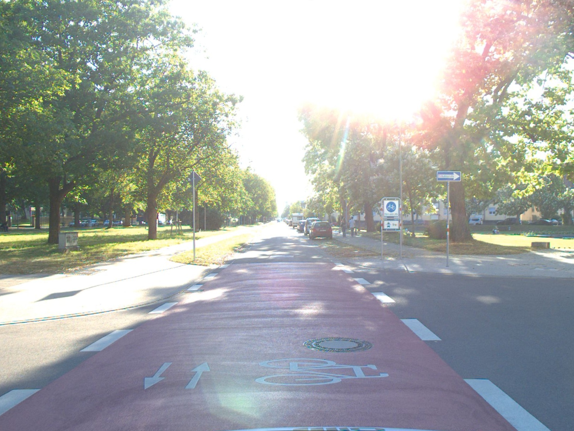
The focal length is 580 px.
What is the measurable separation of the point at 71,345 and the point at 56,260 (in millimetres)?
12490

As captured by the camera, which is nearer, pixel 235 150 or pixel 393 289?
pixel 393 289

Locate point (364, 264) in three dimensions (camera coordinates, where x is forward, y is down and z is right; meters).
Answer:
(20.01, 1.61, 2.68)

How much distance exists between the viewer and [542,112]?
2709 cm

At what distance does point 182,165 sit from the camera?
123 ft

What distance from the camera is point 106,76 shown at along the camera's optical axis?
26946 millimetres

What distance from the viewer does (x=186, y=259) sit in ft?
71.6

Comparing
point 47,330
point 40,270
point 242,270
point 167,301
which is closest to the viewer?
point 47,330

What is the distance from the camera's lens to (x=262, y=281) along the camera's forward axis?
14729mm

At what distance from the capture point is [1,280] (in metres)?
14.0

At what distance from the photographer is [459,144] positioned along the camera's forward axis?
24.9 metres

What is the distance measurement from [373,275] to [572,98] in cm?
1856

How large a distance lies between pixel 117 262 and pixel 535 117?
1847 centimetres

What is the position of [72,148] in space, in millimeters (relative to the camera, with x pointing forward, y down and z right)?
(22708, -2471, -8291)

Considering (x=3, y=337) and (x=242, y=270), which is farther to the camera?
(x=242, y=270)

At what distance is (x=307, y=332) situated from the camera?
25.3ft

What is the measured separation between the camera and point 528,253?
70.4 ft

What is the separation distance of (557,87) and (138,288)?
1012 inches

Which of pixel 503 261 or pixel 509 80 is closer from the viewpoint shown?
pixel 503 261

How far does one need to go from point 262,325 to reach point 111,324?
7.83 ft

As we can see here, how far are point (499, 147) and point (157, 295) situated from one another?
17.9m

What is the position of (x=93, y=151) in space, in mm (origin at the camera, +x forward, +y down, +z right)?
(27935, -2922, -9191)

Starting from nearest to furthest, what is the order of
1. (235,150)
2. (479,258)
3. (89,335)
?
(89,335), (479,258), (235,150)
